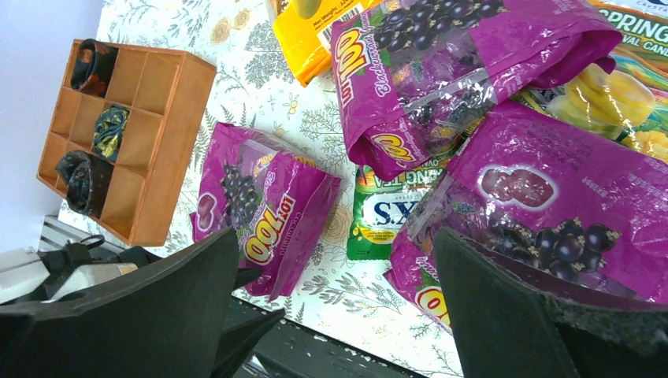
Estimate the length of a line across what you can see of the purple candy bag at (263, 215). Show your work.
Physical size: about 13.3 cm
Opposite edges: (200, 189), (318, 238)
Size in the image = sqrt((318 - 200)^2 + (238 - 189)^2) = 128 px
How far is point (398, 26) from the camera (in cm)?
22.5
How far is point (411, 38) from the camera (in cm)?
21.5
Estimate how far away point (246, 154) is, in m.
0.334
